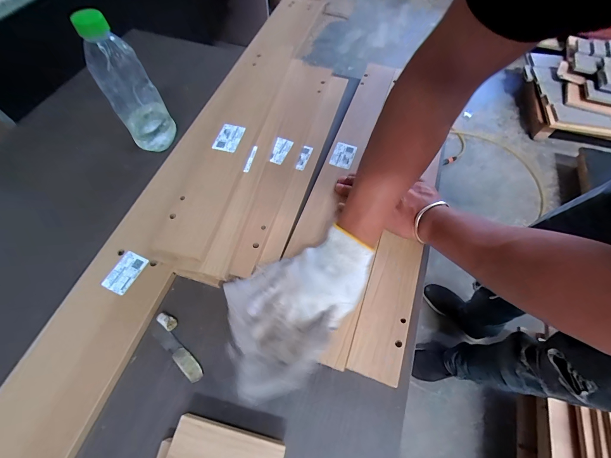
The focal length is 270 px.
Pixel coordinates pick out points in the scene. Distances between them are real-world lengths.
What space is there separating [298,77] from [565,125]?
144.5 cm

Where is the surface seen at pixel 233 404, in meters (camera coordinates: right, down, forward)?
(-0.091, 0.222, 0.345)

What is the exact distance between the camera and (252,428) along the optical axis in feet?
1.10

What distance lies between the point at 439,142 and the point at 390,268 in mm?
187

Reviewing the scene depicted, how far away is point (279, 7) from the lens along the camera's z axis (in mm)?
743

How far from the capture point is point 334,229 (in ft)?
1.19

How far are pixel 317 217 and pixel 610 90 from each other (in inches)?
65.78

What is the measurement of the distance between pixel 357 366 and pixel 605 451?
0.75 metres

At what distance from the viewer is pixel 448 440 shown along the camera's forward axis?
33.26 inches

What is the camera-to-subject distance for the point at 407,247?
42.8 cm

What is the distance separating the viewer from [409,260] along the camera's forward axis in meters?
0.42

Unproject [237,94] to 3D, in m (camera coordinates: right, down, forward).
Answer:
(-0.125, -0.250, 0.507)

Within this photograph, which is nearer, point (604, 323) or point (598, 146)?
point (604, 323)

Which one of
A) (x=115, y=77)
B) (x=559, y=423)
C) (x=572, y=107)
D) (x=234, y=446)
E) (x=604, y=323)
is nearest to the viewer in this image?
(x=604, y=323)

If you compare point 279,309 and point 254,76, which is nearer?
point 279,309

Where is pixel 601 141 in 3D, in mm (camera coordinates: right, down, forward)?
(1450, -428, 1338)

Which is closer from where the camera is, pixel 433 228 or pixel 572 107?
pixel 433 228

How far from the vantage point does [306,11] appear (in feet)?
2.50

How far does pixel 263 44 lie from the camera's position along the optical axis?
1.976ft

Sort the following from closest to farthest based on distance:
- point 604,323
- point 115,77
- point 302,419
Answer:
point 604,323, point 302,419, point 115,77

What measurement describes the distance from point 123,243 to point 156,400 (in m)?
0.23

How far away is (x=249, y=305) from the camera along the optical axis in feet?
1.22

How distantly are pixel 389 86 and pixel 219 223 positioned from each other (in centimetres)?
50.1
